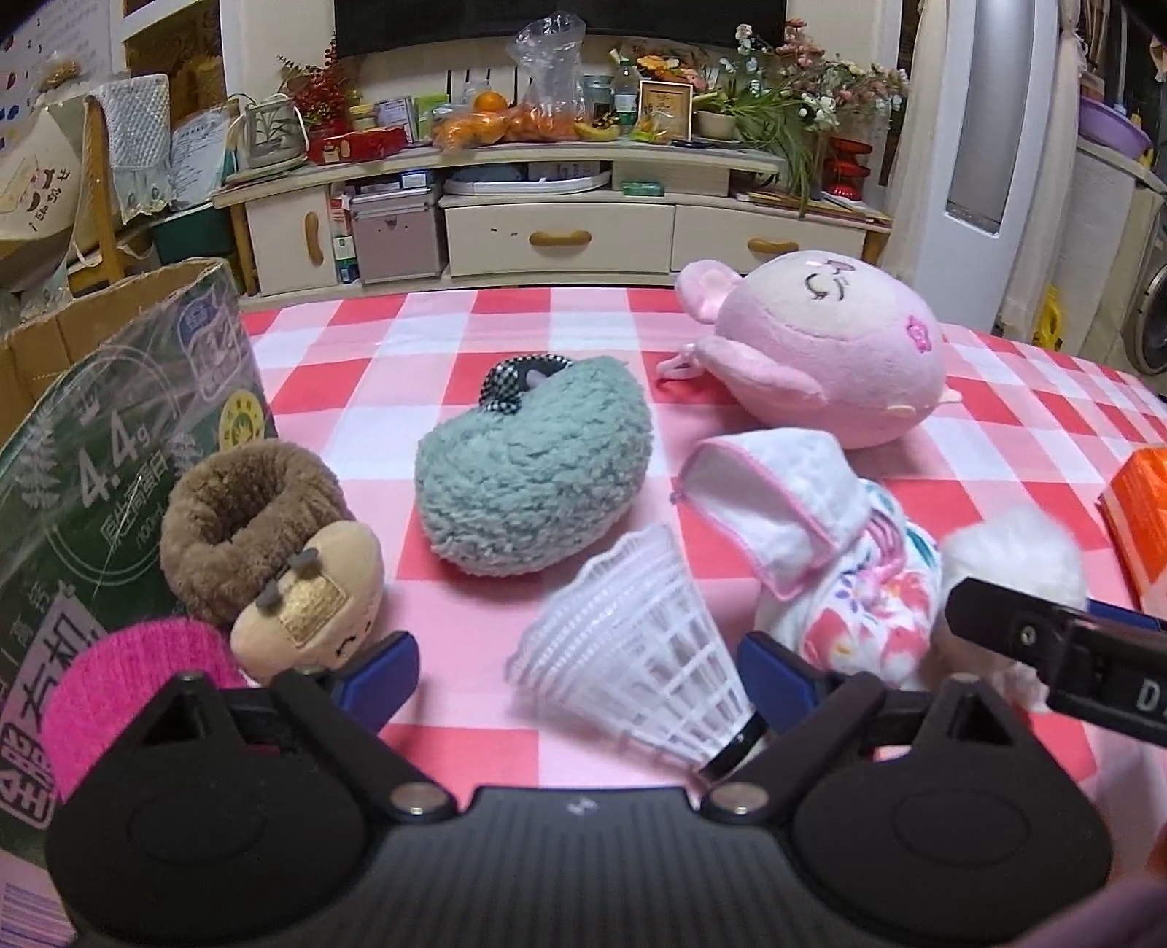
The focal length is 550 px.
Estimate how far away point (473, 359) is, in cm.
28.7
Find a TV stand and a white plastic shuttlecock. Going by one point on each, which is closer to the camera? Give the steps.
TV stand: at (626, 241), depth ≈ 113.8 cm
White plastic shuttlecock: at (626, 646), depth ≈ 11.9 cm
Compare the depths: 11.9 < 113.8
Closer to the camera: white plastic shuttlecock
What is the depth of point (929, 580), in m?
0.140
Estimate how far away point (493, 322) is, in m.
0.319
